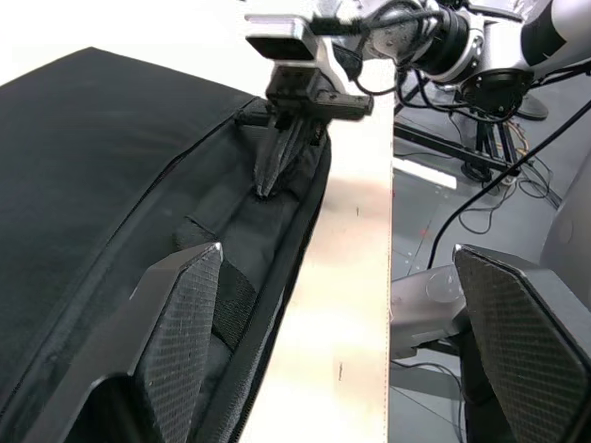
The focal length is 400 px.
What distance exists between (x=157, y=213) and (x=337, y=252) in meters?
0.147

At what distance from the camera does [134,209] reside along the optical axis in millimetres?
265

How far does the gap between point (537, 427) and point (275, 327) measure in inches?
7.96

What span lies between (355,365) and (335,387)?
0.021 metres

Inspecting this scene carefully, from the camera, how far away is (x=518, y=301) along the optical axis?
2.90 inches

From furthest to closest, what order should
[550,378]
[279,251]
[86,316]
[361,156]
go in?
1. [361,156]
2. [279,251]
3. [86,316]
4. [550,378]

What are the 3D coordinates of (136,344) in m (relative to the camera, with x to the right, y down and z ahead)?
(-0.025, 0.019, 0.061)

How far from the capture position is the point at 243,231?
0.283 m

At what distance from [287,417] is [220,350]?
55mm

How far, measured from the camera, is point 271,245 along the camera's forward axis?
0.946 ft

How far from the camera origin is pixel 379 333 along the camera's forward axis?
0.275 m

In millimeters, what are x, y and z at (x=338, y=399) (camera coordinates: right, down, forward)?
(26, 107, 235)

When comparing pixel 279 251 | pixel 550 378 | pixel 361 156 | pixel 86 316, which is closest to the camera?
pixel 550 378

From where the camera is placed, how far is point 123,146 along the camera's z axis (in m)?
0.298

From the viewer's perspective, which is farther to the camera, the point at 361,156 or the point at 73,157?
the point at 361,156

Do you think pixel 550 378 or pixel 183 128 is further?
pixel 183 128

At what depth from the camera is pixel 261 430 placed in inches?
8.52

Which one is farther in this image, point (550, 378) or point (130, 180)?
point (130, 180)

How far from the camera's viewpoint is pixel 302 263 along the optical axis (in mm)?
315

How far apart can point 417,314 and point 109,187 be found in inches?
14.67

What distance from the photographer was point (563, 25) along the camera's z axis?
329 mm

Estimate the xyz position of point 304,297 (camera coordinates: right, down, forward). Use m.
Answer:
(0.007, 0.056, 0.290)

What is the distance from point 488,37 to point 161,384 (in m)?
0.423
